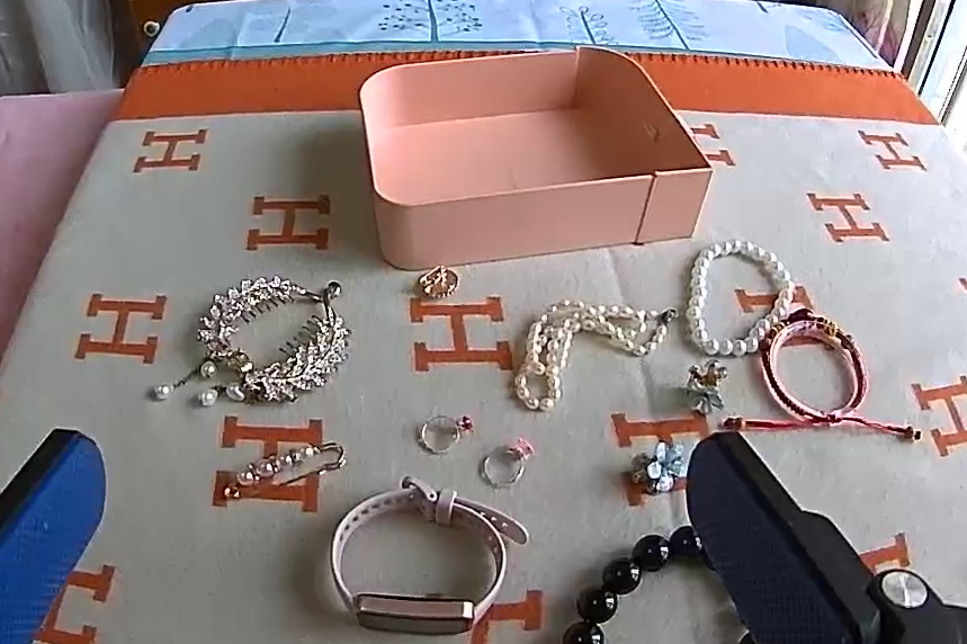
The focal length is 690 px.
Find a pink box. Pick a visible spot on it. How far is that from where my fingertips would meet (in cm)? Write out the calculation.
Where the fingertips would meet: pixel (385, 422), depth ≈ 13.1 cm
Pink box: pixel (501, 157), depth ≈ 41.5 cm
Forward = object depth − fingertip depth = 41.5 − 13.1 = 28.4 cm
Right of the fingertips ≈ 7.0 cm
Down from the fingertips ≈ -8.7 cm
Distance = √(forward² + right² + down²) = √(28.4² + 7.0² + (-8.7)²) = 30.5 cm
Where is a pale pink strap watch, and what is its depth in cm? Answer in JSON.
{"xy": [376, 609], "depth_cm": 21.6}
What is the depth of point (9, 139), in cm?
68.4
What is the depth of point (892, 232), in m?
0.353
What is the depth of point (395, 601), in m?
0.217
